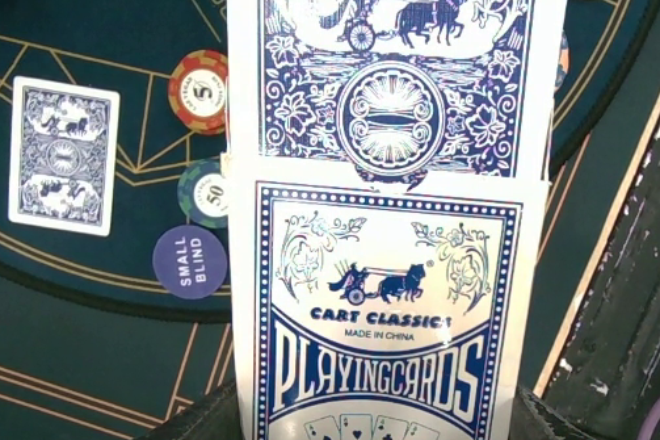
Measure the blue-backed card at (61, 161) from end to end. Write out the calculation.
Real size ≈ 8.8 cm
Opposite edges: (56, 228), (67, 84)
Size in pixels = √((67 - 56)² + (228 - 84)²) = 144 px
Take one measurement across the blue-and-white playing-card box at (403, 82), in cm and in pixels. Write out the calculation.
Real size ≈ 6.3 cm
Opposite edges: (230, 82), (554, 82)
Size in pixels = 554 - 230 = 324 px
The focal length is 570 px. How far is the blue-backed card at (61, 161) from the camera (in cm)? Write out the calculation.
Depth = focal length · real size / size in pixels = 570 · 8.8 / 144 = 34.8 cm
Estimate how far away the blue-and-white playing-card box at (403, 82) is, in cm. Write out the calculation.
Depth = focal length · real size / size in pixels = 570 · 6.3 / 324 = 11.1 cm
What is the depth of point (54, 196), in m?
0.35
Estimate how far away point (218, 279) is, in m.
0.36
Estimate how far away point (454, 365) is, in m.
0.12
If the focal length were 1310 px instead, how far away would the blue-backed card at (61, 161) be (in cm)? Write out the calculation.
Depth = focal length · real size / size in pixels = 1310 · 8.8 / 144 = 80.1 cm
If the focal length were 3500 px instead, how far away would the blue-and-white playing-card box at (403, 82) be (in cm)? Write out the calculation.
Depth = focal length · real size / size in pixels = 3500 · 6.3 / 324 = 68.1 cm
